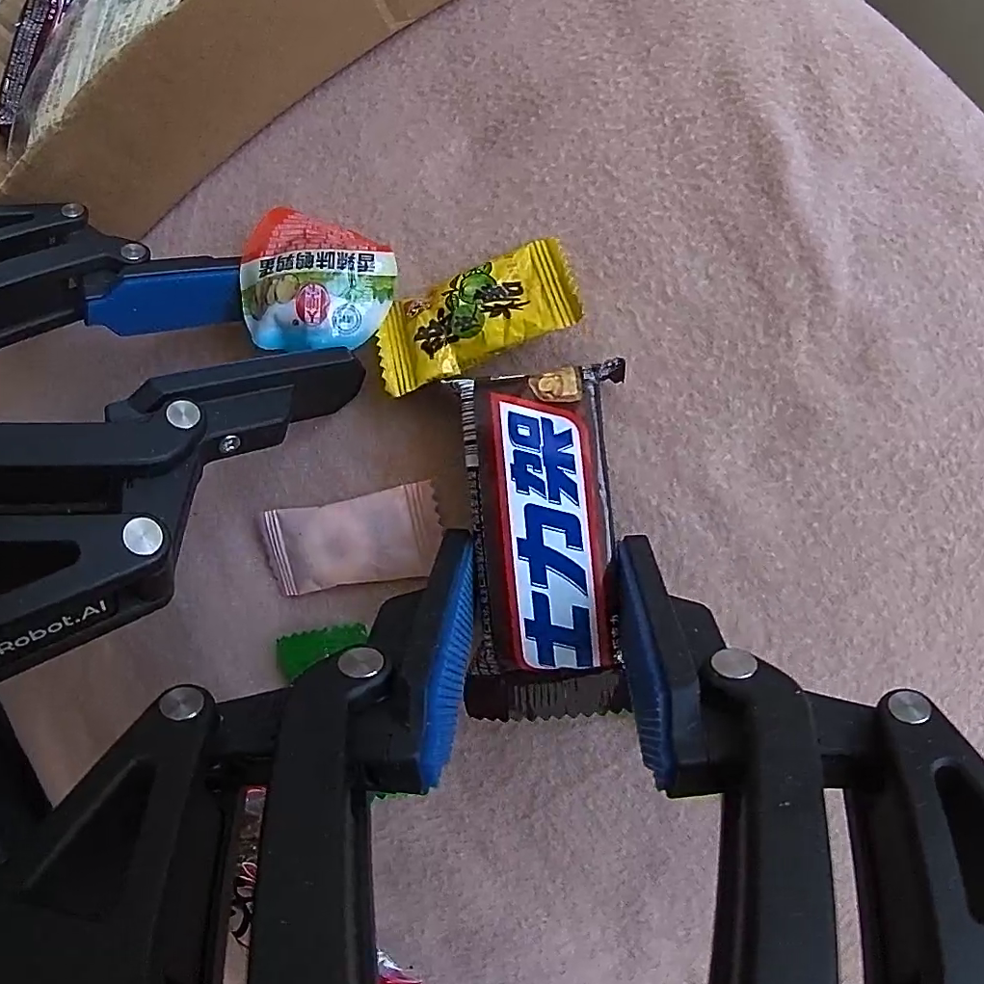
The pink sachet — how wide is it in reality?
2.0 centimeters
Need the closer of the dark chocolate bar at [547, 659] and the pink sachet to the camera.
A. the dark chocolate bar B. the pink sachet
A. the dark chocolate bar
How far are the dark chocolate bar at [547, 659] and the pink sachet at [377, 538] from each other?
A. 10.7 centimeters B. 5.4 centimeters C. 21.1 centimeters
B. 5.4 centimeters
